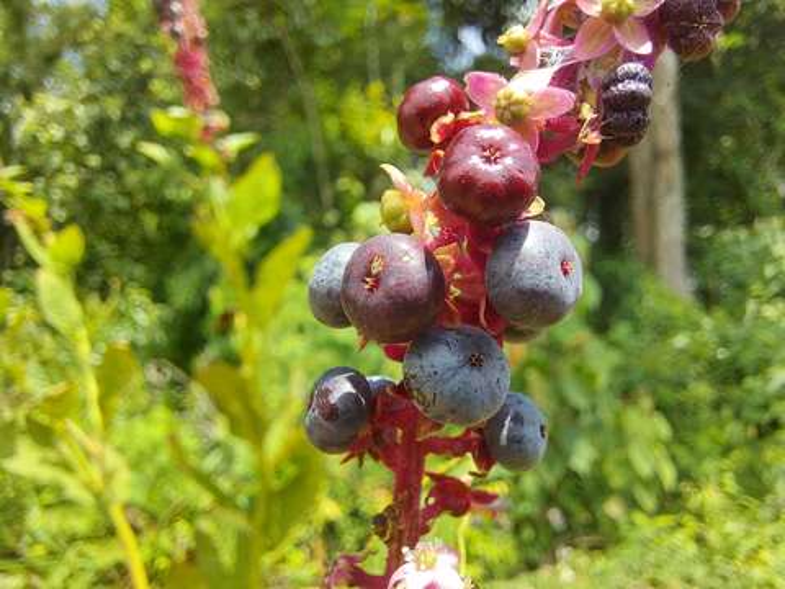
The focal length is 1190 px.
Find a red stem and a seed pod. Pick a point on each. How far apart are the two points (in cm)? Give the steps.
Red stem: at (408, 496), depth ≈ 10.3 cm
Seed pod: at (627, 103), depth ≈ 10.0 cm
Offset across the image ≈ 3.8 cm
Depth offset = 10.3 − 10.0 = 0.3 cm
Total distance = √(offset across the image² + depth offset²) = √(3.8² + 0.3²) = 3.8 cm
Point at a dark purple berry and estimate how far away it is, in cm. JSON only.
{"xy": [393, 288], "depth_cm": 9.4}
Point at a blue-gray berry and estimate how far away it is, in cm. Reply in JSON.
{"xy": [533, 275], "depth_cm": 9.5}
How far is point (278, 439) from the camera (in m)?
0.06
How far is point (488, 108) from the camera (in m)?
0.10
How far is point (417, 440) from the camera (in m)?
0.10
